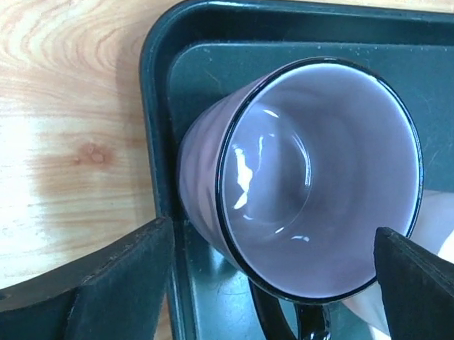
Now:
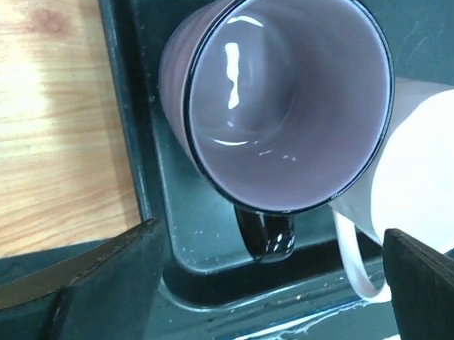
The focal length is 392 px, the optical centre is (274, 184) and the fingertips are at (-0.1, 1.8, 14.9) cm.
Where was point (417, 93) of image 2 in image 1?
out of view
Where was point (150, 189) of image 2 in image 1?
[184, 317]
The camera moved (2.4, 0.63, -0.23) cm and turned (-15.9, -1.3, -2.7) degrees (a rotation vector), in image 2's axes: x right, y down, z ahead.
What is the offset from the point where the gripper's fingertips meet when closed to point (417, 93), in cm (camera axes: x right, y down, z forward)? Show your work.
Match in image 1: out of view, so can't triangulate
Depth ≈ 17.6 cm
Right of the camera = (x - centre x) × depth / focal length = (417 - 274) × 17.6 / 392 = 6.4 cm
Down from the camera = (y - centre y) × depth / focal length = (93 - 184) × 17.6 / 392 = -4.1 cm
Offset = (right, down, depth) - fingertips = (6.4, -4.1, 17.6) - (-0.1, 1.8, 14.9) = (6.5, -5.9, 2.7) cm
Between the fingers? no
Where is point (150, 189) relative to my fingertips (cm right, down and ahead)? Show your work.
Match in image 1: (184, 317)
Lens distortion: small
Without the rotation = (184, 317) rotated by (15.9, 1.3, 2.7) degrees = (194, 199)
Parallax in x = 194 - 150 = 44 px
Pixels from centre = 194 - 274 = -80 px
Depth = (focal length × move right - pixels from centre × move ahead) / parallax = (392 × 2.4 - (-80) × (-0.23)) / 44 = (940.8 - 18.4) / 44 = 922.4 / 44 = 21.0 cm
Right of the camera = (x - centre x) × depth / focal length = (150 - 274) × 21.0 / 392 = -6.6 cm
Down from the camera = (y - centre y) × depth / focal length = (189 - 184) × 21.0 / 392 = 0.3 cm
Offset = (right, down, depth) - fingertips = (-6.6, 0.3, 21.0) - (-0.1, 1.8, 14.9) = (-6.5, -1.5, 6.1) cm
Between the fingers? no
